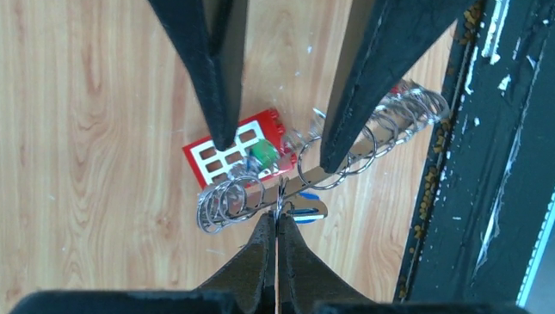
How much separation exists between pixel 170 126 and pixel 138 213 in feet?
0.359

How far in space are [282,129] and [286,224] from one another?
0.261 m

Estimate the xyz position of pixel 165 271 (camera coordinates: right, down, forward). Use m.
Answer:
(-0.133, 0.137, 0.437)

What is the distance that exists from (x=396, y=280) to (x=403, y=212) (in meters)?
0.081

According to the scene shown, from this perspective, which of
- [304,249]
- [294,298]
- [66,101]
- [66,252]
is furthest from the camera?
[66,252]

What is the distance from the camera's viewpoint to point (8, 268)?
1.482ft

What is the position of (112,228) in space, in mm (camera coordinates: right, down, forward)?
(-193, 84, 431)

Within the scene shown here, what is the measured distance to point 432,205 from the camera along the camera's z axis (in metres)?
0.403

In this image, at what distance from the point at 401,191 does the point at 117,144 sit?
1.032 ft

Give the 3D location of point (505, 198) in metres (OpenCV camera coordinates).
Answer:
(0.242, 0.044, 0.388)

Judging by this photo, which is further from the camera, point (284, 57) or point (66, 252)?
point (66, 252)

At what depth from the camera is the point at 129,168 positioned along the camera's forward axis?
416mm

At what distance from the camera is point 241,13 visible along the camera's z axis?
0.364 feet

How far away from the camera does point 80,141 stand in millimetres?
414

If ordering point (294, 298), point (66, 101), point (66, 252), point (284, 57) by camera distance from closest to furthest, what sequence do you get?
point (294, 298) < point (284, 57) < point (66, 101) < point (66, 252)

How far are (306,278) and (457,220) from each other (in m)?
0.371

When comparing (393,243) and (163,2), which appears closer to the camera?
(163,2)

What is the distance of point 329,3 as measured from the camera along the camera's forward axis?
36.9 centimetres

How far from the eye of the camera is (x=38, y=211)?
0.434 meters

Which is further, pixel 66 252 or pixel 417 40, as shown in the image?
pixel 66 252

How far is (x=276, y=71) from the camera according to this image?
1.262 ft

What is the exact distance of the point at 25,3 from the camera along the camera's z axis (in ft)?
1.282

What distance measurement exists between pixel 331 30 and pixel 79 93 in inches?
10.80
